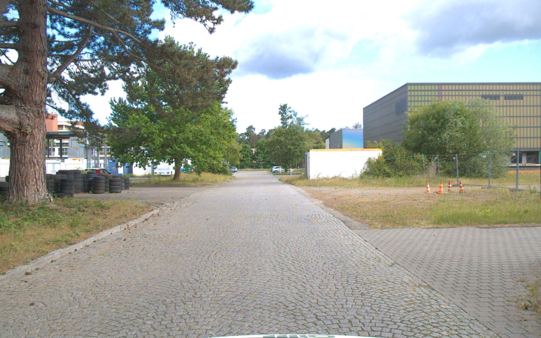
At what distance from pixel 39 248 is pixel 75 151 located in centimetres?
6934

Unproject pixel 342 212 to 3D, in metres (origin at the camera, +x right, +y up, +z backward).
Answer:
(2.16, -1.43, -14.65)

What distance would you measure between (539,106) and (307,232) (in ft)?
173

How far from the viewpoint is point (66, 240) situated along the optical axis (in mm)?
8920

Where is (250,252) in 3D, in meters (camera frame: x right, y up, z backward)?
(-0.43, -1.46, -8.09)

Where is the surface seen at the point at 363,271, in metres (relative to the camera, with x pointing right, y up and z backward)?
(1.29, -1.47, -6.64)

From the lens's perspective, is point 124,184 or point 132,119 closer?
point 124,184

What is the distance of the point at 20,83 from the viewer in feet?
41.7

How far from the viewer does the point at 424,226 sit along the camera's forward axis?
11194mm

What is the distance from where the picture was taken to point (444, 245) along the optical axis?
28.5 feet

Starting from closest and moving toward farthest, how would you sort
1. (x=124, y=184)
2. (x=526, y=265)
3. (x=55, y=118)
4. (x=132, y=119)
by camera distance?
(x=526, y=265) < (x=55, y=118) < (x=124, y=184) < (x=132, y=119)

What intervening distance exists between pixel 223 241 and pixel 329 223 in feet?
11.8

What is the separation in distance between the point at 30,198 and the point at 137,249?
19.7 ft

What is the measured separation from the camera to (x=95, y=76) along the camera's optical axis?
20508 millimetres

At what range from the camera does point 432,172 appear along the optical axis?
1314 inches

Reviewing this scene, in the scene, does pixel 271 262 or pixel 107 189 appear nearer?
pixel 271 262

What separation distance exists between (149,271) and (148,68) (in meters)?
12.1

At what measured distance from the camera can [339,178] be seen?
3602cm

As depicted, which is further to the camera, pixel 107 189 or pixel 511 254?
pixel 107 189

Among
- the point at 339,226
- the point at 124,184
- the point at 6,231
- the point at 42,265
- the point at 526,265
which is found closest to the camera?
the point at 526,265

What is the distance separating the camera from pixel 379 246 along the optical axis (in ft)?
29.1

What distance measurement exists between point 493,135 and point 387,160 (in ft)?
28.5

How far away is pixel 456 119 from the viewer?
3669 centimetres
